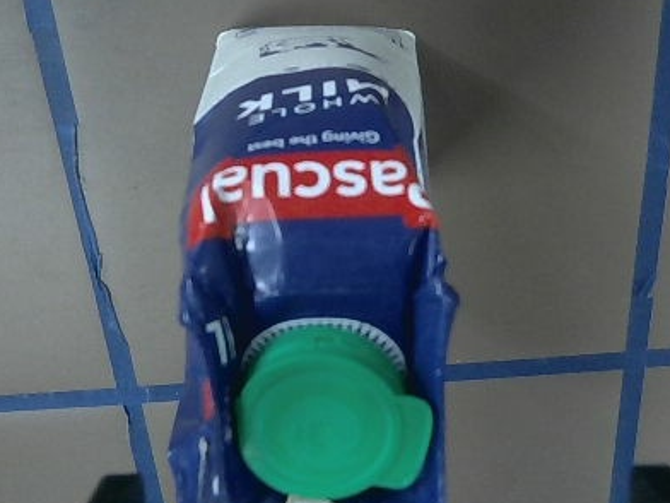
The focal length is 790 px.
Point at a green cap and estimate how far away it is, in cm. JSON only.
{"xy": [329, 426], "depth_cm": 14.0}
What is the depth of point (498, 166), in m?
0.327
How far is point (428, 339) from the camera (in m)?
0.143
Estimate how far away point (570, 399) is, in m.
0.381
